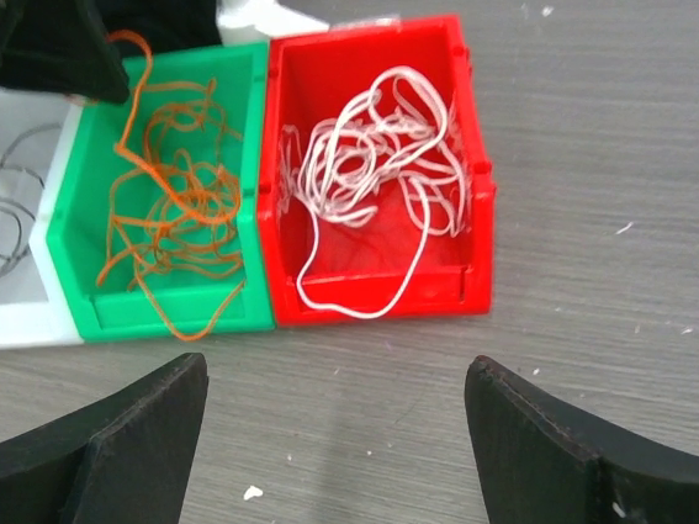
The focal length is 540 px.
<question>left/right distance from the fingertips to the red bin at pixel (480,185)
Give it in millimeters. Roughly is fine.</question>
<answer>72 millimeters right, more or less.</answer>
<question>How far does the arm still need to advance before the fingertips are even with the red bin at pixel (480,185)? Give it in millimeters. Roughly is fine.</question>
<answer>Something like 133 millimeters.</answer>
